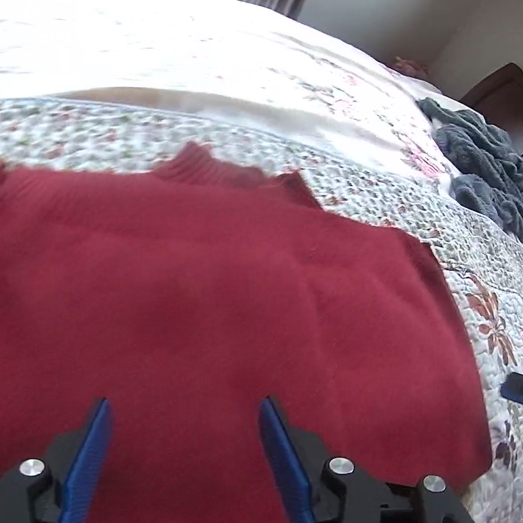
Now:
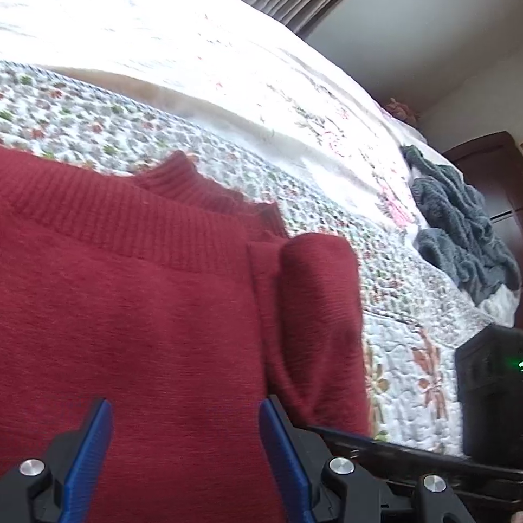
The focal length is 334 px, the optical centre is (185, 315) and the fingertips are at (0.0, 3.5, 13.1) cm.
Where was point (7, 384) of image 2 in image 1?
[52, 364]
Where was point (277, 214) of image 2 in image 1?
[301, 182]
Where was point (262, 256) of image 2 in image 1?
[293, 221]
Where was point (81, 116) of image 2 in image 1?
[94, 131]
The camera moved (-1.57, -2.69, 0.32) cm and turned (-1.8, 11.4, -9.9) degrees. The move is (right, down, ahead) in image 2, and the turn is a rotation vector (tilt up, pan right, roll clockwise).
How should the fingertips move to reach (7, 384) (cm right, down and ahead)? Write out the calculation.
Same point in image 1: (52, 364)
Lens distortion: too large to triangulate
Depth by eye ≈ 14.2 cm
Right of the camera ≈ -8.6 cm
Down from the camera ≈ 3.3 cm
From the fingertips = (right, down, depth) - fingertips = (-8.6, 3.3, 14.2) - (0.0, 3.5, 13.1) = (-8.6, -0.2, 1.1) cm
Would the fingertips close on that exact spot? no
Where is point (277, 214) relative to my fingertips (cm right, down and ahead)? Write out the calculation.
Same point in image 1: (301, 182)
Lens distortion: too large to triangulate
Depth by eye ≈ 30.4 cm
Right of the camera ≈ 9.0 cm
Down from the camera ≈ -9.8 cm
From the fingertips = (right, down, depth) - fingertips = (9.0, -9.8, 30.4) - (0.0, 3.5, 13.1) = (9.0, -13.3, 17.3) cm
Would the fingertips close on that exact spot? no
